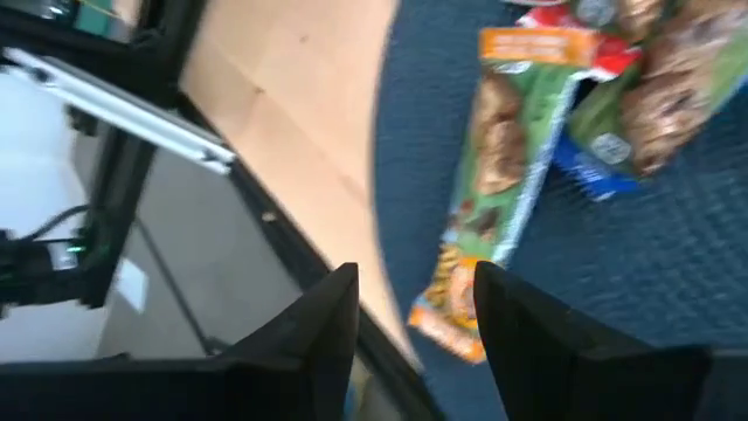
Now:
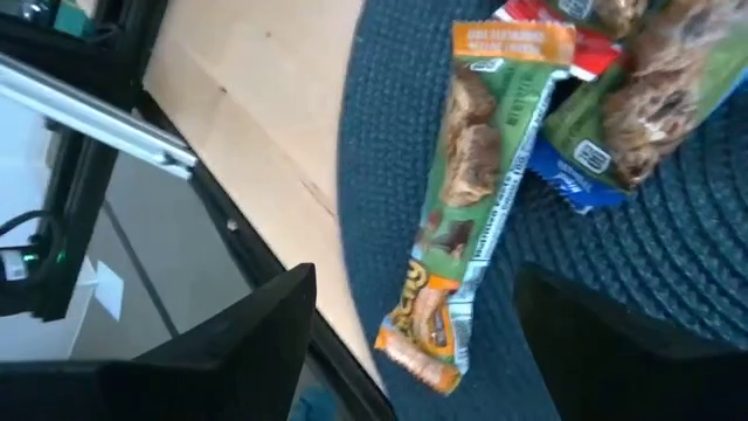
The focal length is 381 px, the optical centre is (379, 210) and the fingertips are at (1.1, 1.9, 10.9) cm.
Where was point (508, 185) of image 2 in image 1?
[534, 175]
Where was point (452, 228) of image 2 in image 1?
[483, 214]
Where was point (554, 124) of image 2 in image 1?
[576, 120]
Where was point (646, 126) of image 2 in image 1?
[660, 121]
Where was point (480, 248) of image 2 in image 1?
[508, 232]
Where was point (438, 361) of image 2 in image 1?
[469, 333]
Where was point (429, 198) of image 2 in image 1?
[460, 188]
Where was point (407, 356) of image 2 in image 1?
[440, 330]
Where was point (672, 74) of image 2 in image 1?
[683, 74]
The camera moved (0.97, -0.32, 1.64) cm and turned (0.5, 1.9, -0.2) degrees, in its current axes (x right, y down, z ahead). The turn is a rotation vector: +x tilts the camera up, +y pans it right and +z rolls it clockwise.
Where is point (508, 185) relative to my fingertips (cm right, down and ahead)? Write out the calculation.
Same point in image 1: (534, 175)
Lens distortion: small
Corrected for the turn = (534, 175) rotated by (-0.5, -1.9, 0.2) degrees = (519, 179)
Disparity in x = 519 - 508 = 11 px
Pixels from centre = 519 - 379 = 140 px
Depth = (focal length · move right - pixels from centre · move ahead) / disparity = (381 · 0.97 - 140 · 1.64) / 11 = (369.57 - 229.6) / 11 = 139.97 / 11 = 12.7 cm
Right of the camera = (x - centre x) · depth / focal length = (508 - 379) · 12.7 / 381 = 4.3 cm
Down from the camera = (y - centre y) · depth / focal length = (185 - 210) · 12.7 / 381 = -0.8 cm
Offset = (right, down, depth) - fingertips = (4.3, -0.8, 12.7) - (1.1, 1.9, 10.9) = (3.2, -2.7, 1.8) cm
Between the fingers? no
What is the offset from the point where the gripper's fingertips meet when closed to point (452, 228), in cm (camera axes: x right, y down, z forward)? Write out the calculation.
Same point in image 1: (483, 214)
Lens distortion: small
Corrected for the turn = (483, 214) rotated by (-0.5, -1.9, 0.2) degrees = (470, 218)
Disparity in x = 470 - 452 = 18 px
Pixels from centre = 470 - 379 = 91 px
Depth = (focal length · move right - pixels from centre · move ahead) / disparity = (381 · 0.97 - 91 · 1.64) / 18 = (369.57 - 149.24) / 18 = 220.33 / 18 = 12.2 cm
Right of the camera = (x - centre x) · depth / focal length = (452 - 379) · 12.2 / 381 = 2.3 cm
Down from the camera = (y - centre y) · depth / focal length = (228 - 210) · 12.2 / 381 = 0.6 cm
Offset = (right, down, depth) - fingertips = (2.3, 0.6, 12.2) - (1.1, 1.9, 10.9) = (1.2, -1.3, 1.3) cm
Between the fingers? no
